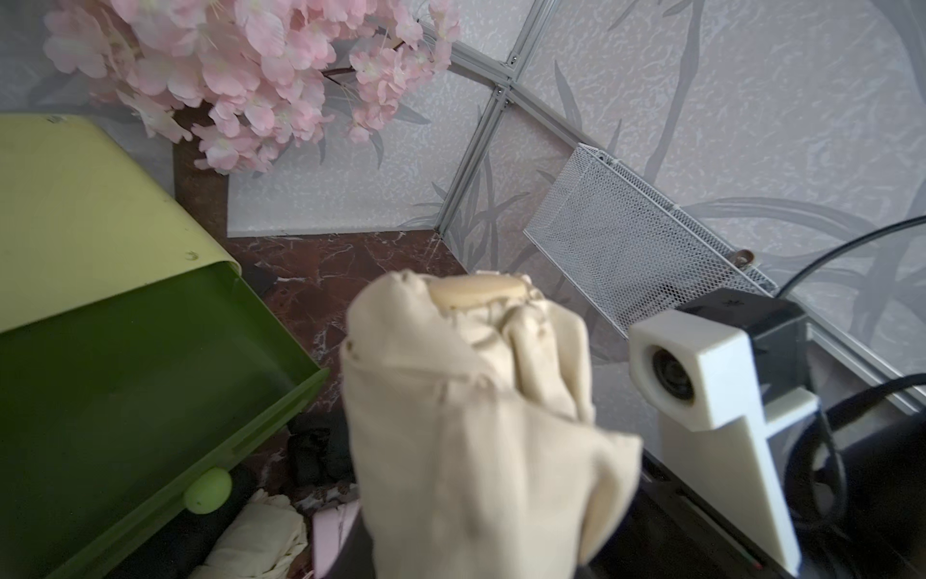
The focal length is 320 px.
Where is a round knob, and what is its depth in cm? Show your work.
Pixel: (207, 492)
Edge pixels: (196, 480), (222, 505)
Size in pixels = √((222 − 196)² + (505 − 480)²) = 36 px
Real size ≈ 2.2 cm
Depth = focal length × real size / size in pixels = 320 × 2.2 / 36 = 19.6 cm
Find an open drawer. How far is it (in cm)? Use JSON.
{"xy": [126, 377], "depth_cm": 23.8}
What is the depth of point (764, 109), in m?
0.471
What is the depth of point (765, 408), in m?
0.112
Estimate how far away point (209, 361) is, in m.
0.272
